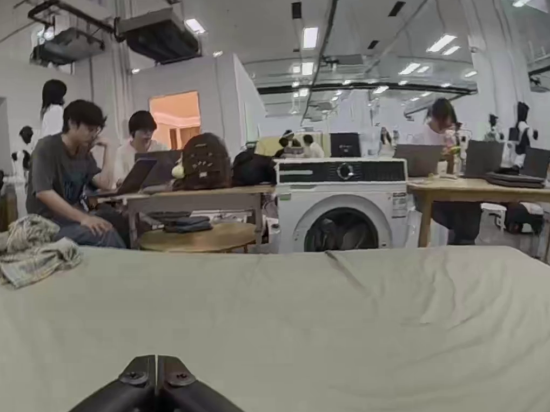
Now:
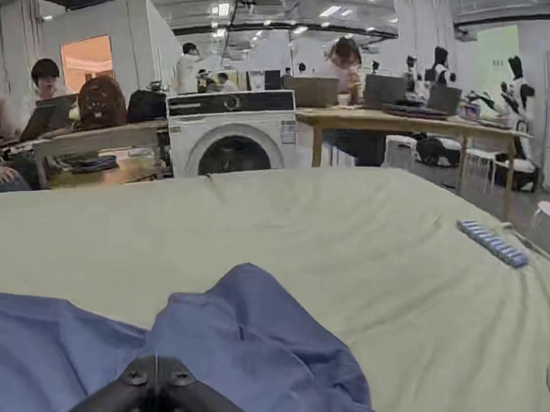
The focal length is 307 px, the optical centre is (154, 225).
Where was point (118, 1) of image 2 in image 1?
[206, 58]
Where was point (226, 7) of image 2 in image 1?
[310, 66]
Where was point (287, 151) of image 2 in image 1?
[397, 226]
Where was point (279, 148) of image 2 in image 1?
[388, 222]
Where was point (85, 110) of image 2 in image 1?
[190, 168]
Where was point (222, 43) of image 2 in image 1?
[304, 104]
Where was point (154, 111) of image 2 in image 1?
[261, 175]
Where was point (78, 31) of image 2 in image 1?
[167, 85]
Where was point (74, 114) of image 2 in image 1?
[177, 171]
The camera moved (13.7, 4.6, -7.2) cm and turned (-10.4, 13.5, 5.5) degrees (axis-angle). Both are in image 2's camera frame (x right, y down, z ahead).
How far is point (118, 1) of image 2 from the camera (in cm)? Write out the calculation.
Same point in image 1: (206, 58)
Lens distortion: too large to triangulate
Depth by eye ≈ 516.0 cm
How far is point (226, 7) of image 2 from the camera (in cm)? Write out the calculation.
Same point in image 1: (310, 66)
Lens distortion: too large to triangulate
Depth by eye ≈ 662.9 cm
